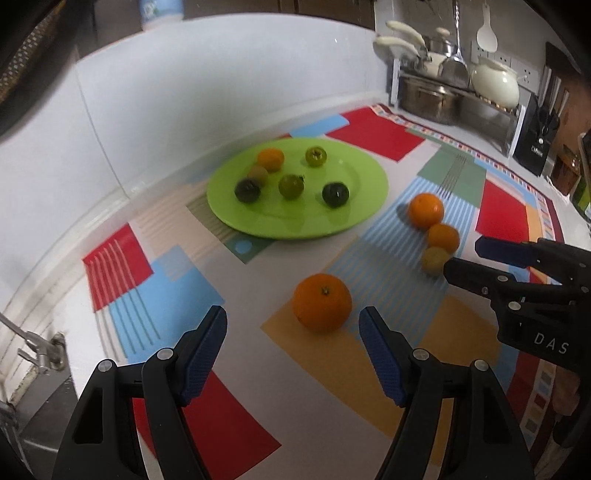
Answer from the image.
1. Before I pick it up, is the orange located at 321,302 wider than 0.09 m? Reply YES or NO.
NO.
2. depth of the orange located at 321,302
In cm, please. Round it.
Approx. 14 cm.
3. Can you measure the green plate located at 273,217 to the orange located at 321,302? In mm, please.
Approx. 110 mm.
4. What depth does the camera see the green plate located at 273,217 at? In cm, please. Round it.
Approx. 22 cm.
